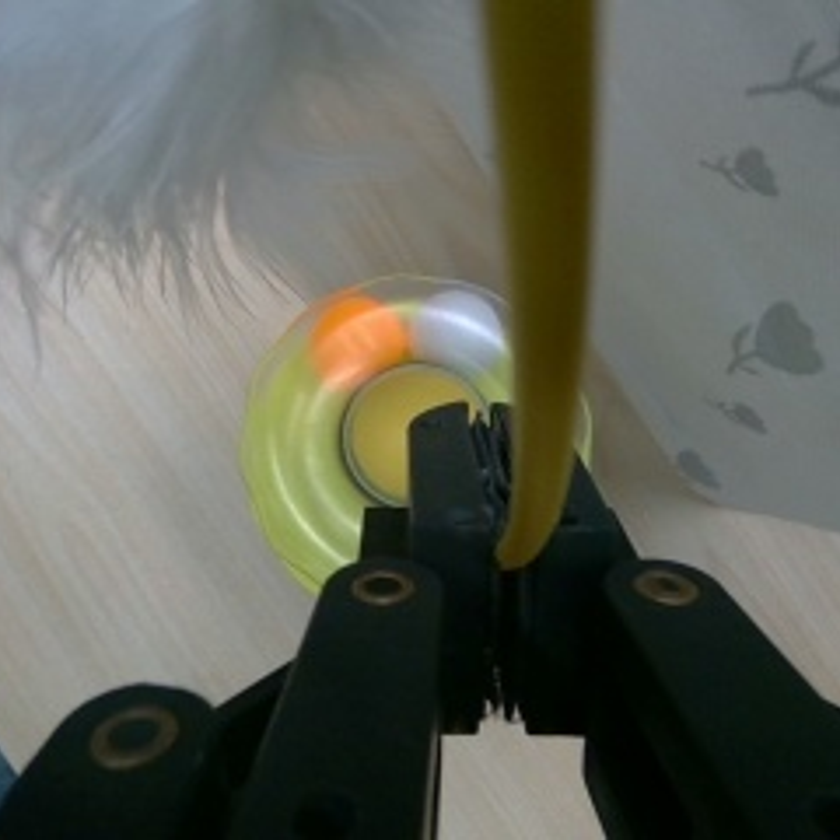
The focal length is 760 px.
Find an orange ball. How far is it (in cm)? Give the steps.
Position in the image: (358, 337)
Endpoints: (315, 360), (399, 315)
Apparent size = sqrt((399 - 315)^2 + (360 - 315)^2) = 95 px
Real size: about 2.1 cm
Depth = focal length * real size / apparent size = 760 * 2.1 / 95 = 16.8 cm
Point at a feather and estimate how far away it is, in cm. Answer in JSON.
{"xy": [61, 134], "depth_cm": 27.3}
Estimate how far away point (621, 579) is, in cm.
7.5
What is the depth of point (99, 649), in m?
0.274
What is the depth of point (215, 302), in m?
0.282
